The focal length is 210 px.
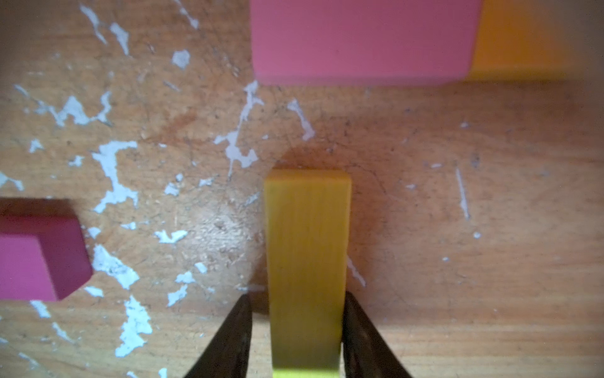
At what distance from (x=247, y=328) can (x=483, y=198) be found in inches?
4.30

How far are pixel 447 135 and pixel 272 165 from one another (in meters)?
0.068

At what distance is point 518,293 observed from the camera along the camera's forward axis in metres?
0.096

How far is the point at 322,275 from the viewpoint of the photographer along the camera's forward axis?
77mm

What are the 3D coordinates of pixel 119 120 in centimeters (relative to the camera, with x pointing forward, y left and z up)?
(8.4, 7.0, 2.4)

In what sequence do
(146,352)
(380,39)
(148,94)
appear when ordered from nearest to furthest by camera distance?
(380,39)
(148,94)
(146,352)

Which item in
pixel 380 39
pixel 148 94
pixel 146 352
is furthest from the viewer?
pixel 146 352

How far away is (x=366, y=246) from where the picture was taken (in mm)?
93

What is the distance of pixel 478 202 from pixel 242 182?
0.097 metres

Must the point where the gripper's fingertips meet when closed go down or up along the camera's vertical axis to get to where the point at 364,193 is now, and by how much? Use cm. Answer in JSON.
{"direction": "up", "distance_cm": 4.8}

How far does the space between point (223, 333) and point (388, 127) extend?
0.091m

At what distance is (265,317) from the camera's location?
0.341ft

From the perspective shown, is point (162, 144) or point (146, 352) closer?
point (162, 144)

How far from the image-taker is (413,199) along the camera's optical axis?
0.087 metres

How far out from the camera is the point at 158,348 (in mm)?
112

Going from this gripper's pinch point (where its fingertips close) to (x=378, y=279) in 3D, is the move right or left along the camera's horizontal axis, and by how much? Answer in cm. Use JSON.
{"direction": "right", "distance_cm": 3.7}

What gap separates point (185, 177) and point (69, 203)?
0.055m

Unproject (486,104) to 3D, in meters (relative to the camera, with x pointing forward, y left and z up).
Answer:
(0.077, -0.070, 0.028)

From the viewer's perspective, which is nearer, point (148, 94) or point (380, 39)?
point (380, 39)

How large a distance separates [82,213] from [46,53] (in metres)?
0.059

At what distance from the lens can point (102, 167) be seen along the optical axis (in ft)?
0.290

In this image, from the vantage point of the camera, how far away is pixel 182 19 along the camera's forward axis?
74 millimetres

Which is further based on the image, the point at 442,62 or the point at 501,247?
the point at 501,247

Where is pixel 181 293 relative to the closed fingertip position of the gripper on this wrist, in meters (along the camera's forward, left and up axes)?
(0.007, 0.056, 0.002)

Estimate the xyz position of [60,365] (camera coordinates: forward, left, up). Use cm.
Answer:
(11.8, 13.1, -9.3)

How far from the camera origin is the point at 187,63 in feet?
0.255

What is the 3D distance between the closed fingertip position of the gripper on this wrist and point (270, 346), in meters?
0.032
